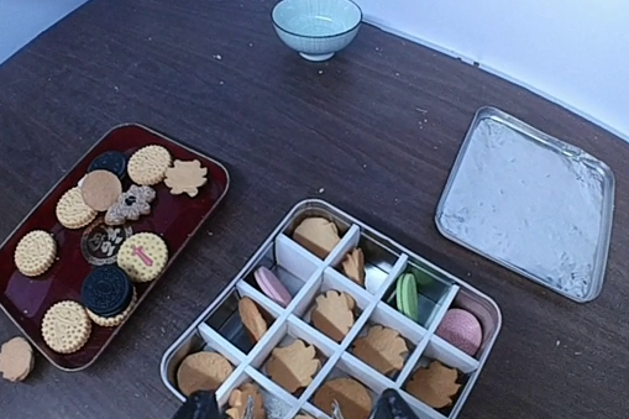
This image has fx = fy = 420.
To avoid the lid, the gripper should sidestep left.
Relative to the red tray located at (176, 218), the lid is on the right in the image.
